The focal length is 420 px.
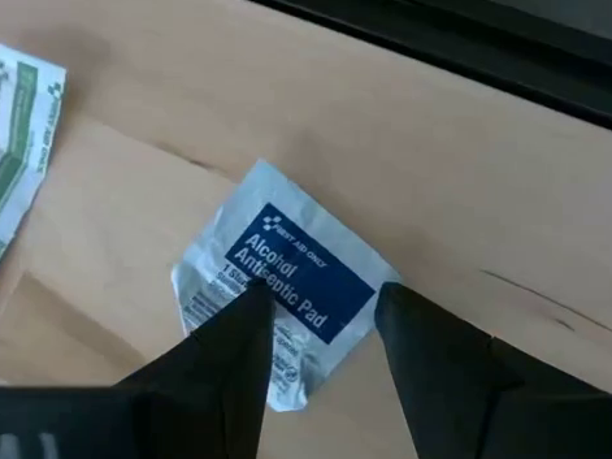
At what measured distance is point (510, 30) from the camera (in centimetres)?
10.4

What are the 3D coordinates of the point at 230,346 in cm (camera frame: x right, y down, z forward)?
(-1.3, 1.9, 7.0)

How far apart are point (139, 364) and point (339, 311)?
5.4cm

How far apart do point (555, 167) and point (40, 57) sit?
0.463ft

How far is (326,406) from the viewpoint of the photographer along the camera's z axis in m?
0.101

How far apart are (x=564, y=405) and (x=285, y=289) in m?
0.067

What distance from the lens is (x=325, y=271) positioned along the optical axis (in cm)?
10.4

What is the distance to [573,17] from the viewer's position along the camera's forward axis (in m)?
0.103

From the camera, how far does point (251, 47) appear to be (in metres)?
0.112

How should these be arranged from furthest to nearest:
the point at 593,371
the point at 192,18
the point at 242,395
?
the point at 192,18
the point at 593,371
the point at 242,395

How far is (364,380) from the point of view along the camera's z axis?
0.100 m

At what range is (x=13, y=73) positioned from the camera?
116 millimetres

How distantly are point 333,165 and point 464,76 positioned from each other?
4.0 centimetres

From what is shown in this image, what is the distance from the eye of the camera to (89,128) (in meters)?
0.116

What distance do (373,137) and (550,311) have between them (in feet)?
0.191

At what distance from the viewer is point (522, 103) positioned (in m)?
0.102

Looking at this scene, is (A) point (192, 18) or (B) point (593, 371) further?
(A) point (192, 18)

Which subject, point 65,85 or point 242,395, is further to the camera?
point 65,85

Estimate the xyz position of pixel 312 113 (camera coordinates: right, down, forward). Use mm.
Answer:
(2, -30, 108)

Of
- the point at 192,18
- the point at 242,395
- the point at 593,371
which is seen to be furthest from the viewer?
the point at 192,18

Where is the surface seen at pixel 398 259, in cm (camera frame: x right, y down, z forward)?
(2.2, 0.7, 10.2)

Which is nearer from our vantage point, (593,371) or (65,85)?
(593,371)

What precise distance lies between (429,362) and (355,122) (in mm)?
60
